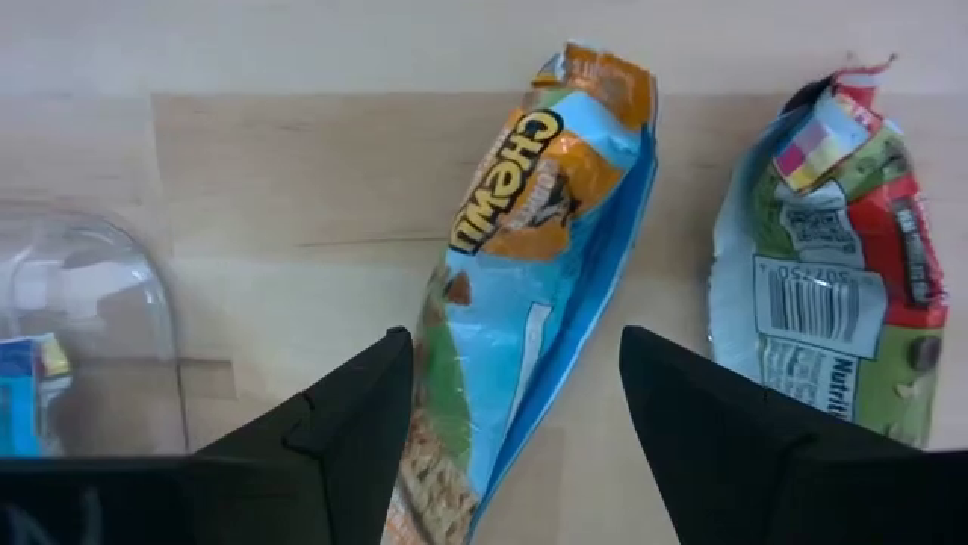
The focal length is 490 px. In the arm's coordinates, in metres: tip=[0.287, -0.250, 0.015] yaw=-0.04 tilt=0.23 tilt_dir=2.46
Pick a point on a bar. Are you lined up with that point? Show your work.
Bar: at (530, 273)
Where the gripper would land: (528, 350)
Offset right in the image: about 0.000 m
Offset up in the image: about 0.018 m
Image right, in the arm's axes = (cos(yaw), sin(yaw)) = (cos(-0.04), sin(-0.04)) = (0.999, -0.040)
Image up, in the arm's axes = (-sin(yaw), cos(yaw)) = (0.040, 0.999)
Move = offset right * image right + offset up * image up = 0.000 * (0.999, -0.040) + 0.018 * (0.040, 0.999) = (0.001, 0.018) m
New position = tip + move = (0.287, -0.250) + (0.001, 0.018) = (0.288, -0.232) m
Length of the move = sqrt(0.001^2 + 0.018^2) = 0.018 m
Lined up (within 0.02 m)? 0.018 < 0.02, so yes
